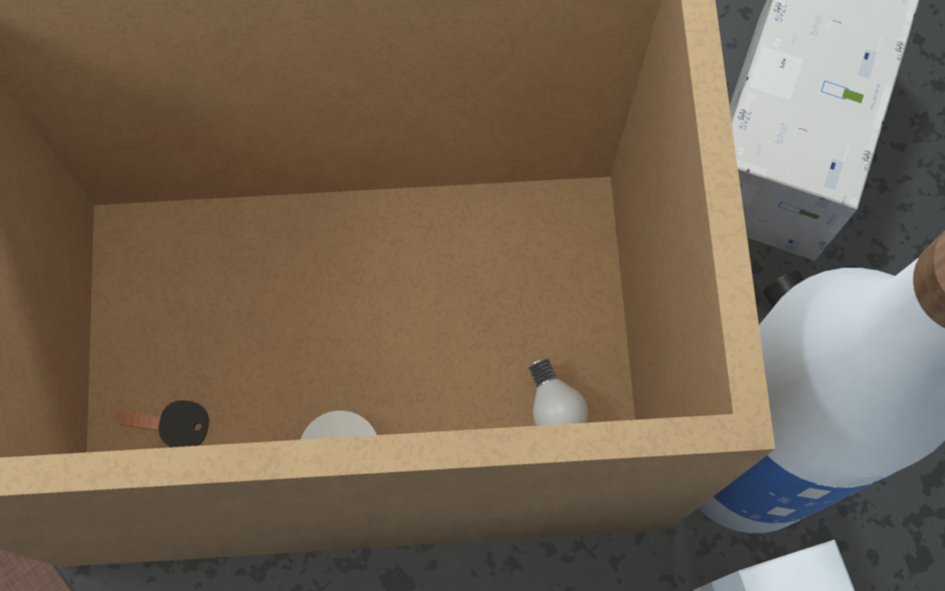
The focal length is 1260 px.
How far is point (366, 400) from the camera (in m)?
0.639
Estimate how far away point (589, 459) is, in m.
0.412
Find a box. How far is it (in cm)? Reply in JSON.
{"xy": [813, 114], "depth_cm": 60.7}
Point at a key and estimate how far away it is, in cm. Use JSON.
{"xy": [172, 422], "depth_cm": 63.2}
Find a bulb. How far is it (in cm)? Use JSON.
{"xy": [555, 397], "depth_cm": 61.4}
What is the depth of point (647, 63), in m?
0.543
